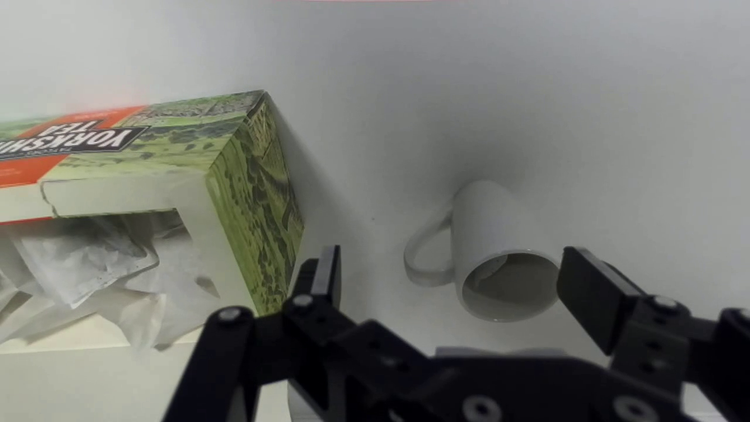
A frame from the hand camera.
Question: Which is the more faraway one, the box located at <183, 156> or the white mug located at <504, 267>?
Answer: The white mug.

